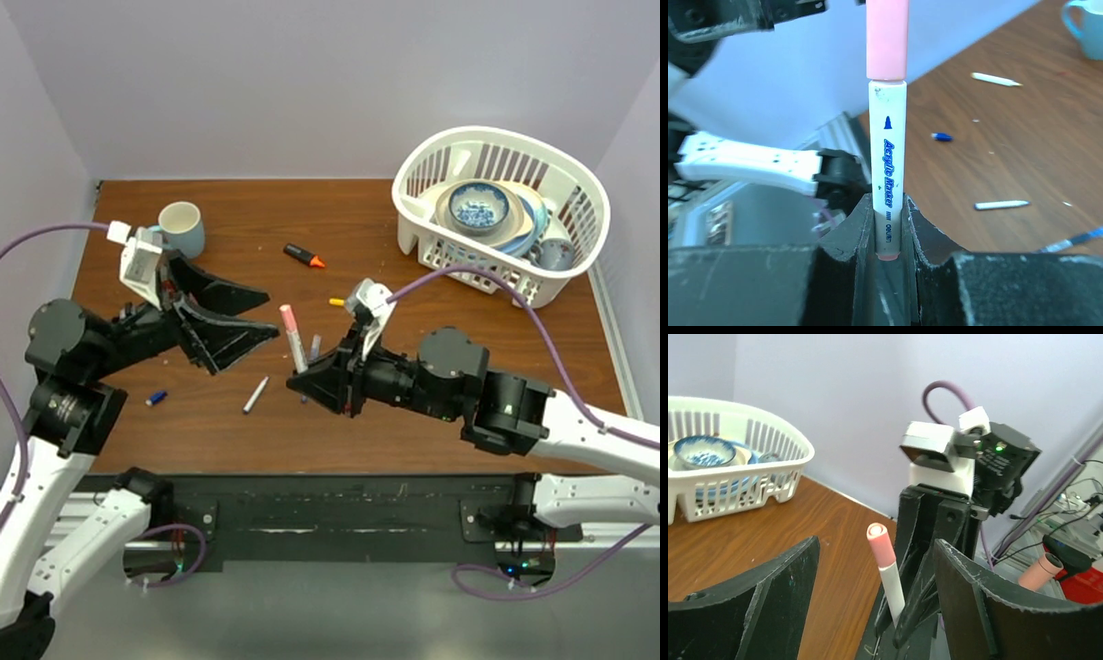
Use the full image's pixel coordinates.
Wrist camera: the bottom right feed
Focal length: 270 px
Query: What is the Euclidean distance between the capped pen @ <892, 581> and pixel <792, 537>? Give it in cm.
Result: Approximately 54.5 centimetres.
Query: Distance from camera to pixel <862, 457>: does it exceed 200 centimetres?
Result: No
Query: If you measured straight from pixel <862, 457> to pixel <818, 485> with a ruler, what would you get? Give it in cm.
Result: I get 17.7 centimetres.
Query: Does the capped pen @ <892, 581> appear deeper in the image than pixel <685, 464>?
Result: No
